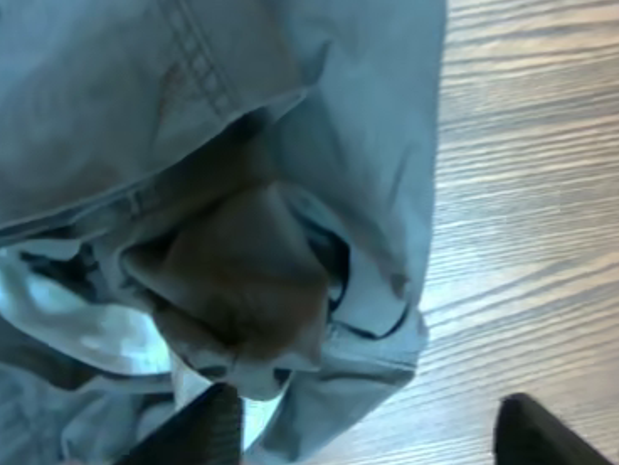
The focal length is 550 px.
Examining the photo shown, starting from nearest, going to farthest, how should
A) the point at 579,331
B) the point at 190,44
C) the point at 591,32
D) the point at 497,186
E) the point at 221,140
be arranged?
the point at 190,44
the point at 221,140
the point at 591,32
the point at 497,186
the point at 579,331

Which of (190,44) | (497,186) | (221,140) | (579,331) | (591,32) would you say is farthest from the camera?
(579,331)

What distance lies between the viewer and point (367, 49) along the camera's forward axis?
0.665 ft

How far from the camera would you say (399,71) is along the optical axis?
211 millimetres

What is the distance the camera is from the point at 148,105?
6.91 inches

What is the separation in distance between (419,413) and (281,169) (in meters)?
0.203

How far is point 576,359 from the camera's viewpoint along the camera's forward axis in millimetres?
318

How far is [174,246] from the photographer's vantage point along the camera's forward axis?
18.0 cm

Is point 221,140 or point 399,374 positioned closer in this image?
point 221,140

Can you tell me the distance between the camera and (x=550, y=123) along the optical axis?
251 millimetres

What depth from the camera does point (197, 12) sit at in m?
0.172

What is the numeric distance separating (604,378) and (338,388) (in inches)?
7.43

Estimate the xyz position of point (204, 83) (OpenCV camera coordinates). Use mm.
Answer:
(-31, -46, 171)

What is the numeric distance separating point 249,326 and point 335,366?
0.087 meters

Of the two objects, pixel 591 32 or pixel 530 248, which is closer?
pixel 591 32

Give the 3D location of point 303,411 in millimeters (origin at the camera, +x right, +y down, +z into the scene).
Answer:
(-2, 81, 251)

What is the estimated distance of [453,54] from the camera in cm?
23.7

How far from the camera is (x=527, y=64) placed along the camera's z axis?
0.239 meters

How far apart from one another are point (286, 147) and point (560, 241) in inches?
6.45

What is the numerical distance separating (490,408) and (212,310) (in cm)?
23.6

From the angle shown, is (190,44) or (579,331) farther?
(579,331)

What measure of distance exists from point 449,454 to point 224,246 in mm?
254

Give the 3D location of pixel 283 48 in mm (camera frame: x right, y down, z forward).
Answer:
(-8, -58, 173)
